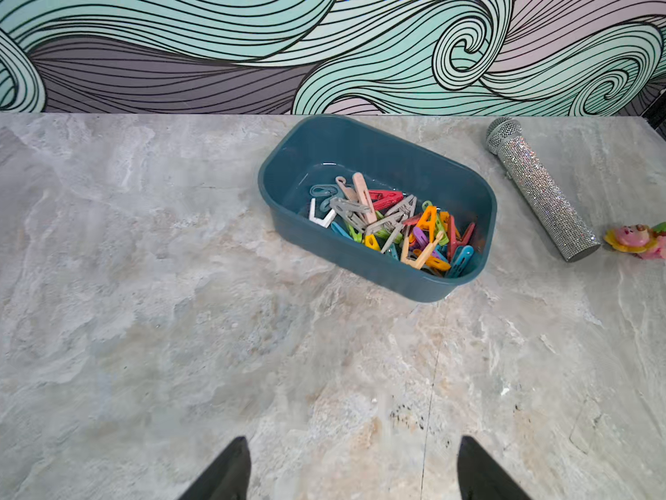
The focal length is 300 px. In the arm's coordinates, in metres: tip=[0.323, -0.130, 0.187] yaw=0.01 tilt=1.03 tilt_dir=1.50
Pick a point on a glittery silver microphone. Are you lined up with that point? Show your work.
Glittery silver microphone: pixel (538, 185)
Spot straight below the gripper: (325, 461)
Error right in the picture ≈ 0.275 m
Error up in the picture ≈ 0.304 m
Picture right, in the arm's axes = (cos(yaw), sin(yaw)) = (cos(0.01), sin(0.01)) = (1.000, 0.010)
Picture up, in the arm's axes = (-sin(yaw), cos(yaw)) = (-0.010, 1.000)
Move = error right × picture right + error up × picture up = 0.275 × (1.000, 0.010) + 0.304 × (-0.010, 1.000) = (0.272, 0.307) m
New position = tip + move = (0.323, -0.130) + (0.272, 0.307) = (0.595, 0.177) m
Length of the move = √(0.272² + 0.307²) = 0.410 m
Lined up (within 0.02 m)? 0.410 ≥ 0.02, so no
